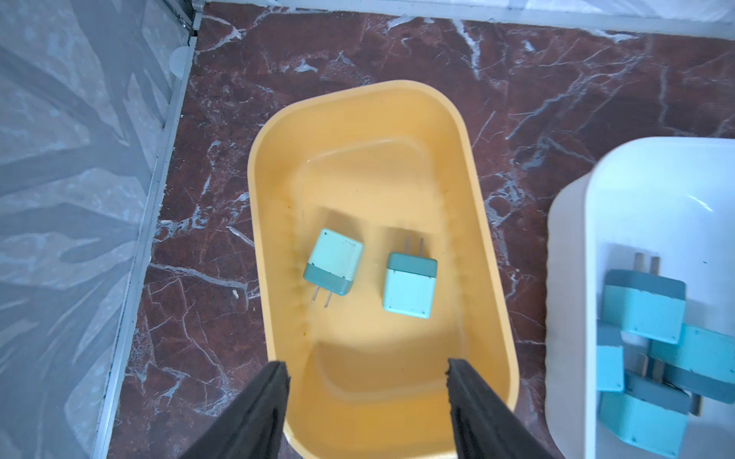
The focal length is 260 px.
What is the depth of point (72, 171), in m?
0.248
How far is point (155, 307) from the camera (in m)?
0.257
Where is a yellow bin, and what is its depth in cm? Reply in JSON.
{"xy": [358, 118], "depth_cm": 21.7}
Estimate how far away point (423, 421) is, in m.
0.191
